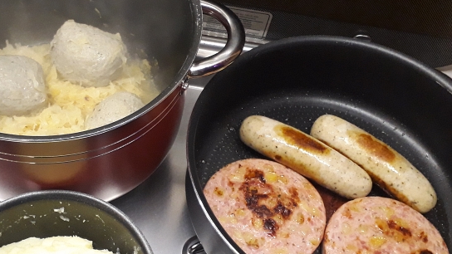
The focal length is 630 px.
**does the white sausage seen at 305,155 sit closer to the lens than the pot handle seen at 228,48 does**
No.

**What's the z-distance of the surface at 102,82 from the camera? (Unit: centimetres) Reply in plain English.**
It's 54.3 cm away.

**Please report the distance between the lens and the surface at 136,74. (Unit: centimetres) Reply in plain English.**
56.6 cm or so.

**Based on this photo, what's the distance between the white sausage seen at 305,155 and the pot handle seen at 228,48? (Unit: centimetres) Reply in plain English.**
13.1 cm

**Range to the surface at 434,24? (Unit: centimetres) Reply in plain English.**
54.8 cm from the camera.

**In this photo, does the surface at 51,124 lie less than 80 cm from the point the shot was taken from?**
Yes.

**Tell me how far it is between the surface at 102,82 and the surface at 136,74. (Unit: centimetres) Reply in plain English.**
Somewhere around 3.9 cm.

